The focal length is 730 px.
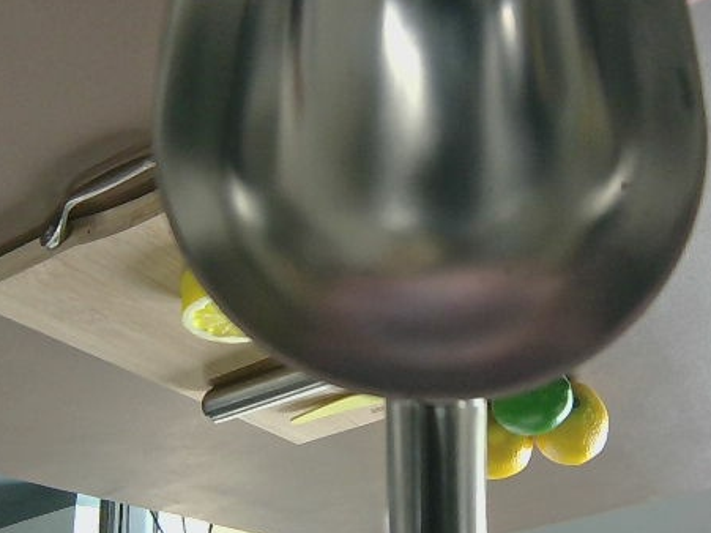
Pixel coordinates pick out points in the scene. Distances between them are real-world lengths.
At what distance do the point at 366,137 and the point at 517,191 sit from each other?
0.020m

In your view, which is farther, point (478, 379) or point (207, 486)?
point (207, 486)

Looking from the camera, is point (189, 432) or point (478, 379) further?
point (189, 432)

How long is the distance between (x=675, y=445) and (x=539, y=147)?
86.8 cm

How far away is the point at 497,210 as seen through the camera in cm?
9.0

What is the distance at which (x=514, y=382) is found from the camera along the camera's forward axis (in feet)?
0.329

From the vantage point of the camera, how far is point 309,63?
0.090 meters

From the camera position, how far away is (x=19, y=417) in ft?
1.849

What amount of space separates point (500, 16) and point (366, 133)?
21 millimetres

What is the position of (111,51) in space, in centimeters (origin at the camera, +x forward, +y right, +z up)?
(28.4, -9.4, 8.3)

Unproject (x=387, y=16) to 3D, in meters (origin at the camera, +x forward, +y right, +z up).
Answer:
(0.086, 0.004, 0.029)

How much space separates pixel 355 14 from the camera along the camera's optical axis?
87 mm

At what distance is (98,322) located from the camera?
421 mm

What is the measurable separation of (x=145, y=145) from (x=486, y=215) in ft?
0.881

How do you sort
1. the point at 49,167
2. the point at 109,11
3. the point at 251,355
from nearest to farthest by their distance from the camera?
the point at 109,11 < the point at 49,167 < the point at 251,355

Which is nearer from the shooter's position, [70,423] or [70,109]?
[70,109]

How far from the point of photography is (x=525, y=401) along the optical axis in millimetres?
566

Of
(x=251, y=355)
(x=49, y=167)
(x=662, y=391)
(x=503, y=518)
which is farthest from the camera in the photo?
(x=503, y=518)

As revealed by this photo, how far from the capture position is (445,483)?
4.10 inches

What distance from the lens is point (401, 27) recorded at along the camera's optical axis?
86mm

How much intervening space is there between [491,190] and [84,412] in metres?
0.547

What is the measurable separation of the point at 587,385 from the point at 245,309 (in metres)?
0.592

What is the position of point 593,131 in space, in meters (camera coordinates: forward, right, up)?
(0.091, 0.030, 0.017)
